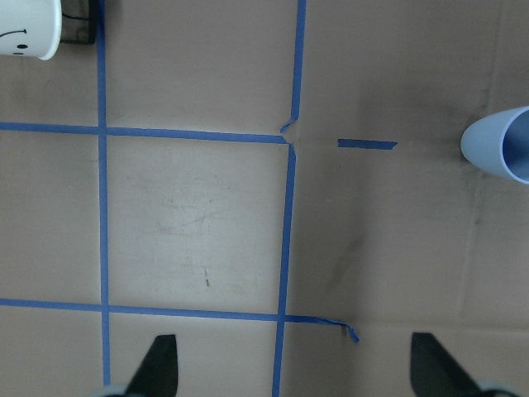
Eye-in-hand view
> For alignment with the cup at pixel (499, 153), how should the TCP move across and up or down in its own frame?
right by 21.8 centimetres, up by 8.0 centimetres
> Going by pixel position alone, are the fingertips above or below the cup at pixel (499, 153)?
below
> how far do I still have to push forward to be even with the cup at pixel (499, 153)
22.5 centimetres
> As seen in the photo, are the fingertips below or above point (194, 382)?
above
